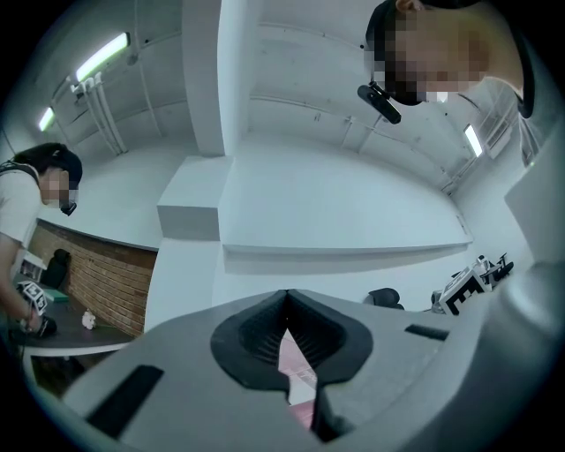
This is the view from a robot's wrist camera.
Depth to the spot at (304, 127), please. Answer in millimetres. 1604
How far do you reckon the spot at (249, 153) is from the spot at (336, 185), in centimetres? 98.0
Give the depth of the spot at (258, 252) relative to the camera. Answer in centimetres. 89.6
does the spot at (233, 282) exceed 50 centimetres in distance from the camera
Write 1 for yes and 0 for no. 1
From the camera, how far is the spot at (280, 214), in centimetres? 95.6
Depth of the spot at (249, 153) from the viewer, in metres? 1.315
